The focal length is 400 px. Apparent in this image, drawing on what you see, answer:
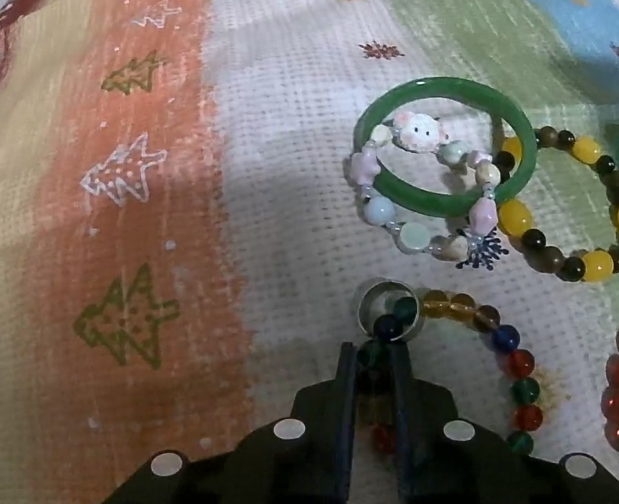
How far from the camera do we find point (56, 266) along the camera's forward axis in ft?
0.47

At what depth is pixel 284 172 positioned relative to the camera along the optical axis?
153 mm

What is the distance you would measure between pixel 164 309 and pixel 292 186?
66 mm

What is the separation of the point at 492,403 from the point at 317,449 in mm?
69

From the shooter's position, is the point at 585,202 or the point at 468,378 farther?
the point at 585,202

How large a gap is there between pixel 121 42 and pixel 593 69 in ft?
0.98

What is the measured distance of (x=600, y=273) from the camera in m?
0.12

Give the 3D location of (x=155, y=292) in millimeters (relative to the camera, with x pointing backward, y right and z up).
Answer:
(-135, -56, -14)

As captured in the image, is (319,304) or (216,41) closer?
(319,304)

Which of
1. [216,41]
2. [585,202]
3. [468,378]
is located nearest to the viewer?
[468,378]

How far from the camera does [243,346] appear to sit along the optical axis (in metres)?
0.12

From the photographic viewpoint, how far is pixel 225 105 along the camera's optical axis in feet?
0.56

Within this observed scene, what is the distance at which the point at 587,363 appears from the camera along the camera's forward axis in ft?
0.37

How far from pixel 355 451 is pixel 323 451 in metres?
0.04

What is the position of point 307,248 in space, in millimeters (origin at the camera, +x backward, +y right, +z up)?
(-138, -1, 1)

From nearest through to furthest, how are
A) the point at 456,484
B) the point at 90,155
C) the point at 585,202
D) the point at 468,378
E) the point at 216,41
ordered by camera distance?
the point at 456,484, the point at 468,378, the point at 585,202, the point at 90,155, the point at 216,41

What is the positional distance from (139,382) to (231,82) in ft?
0.45

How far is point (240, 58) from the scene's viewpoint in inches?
7.30

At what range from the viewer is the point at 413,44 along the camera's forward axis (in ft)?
0.62

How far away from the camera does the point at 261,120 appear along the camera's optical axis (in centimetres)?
16.5

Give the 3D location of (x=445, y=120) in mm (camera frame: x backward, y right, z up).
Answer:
(-163, 59, 60)

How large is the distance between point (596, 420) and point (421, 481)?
0.09m

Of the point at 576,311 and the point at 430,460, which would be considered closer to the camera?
the point at 430,460
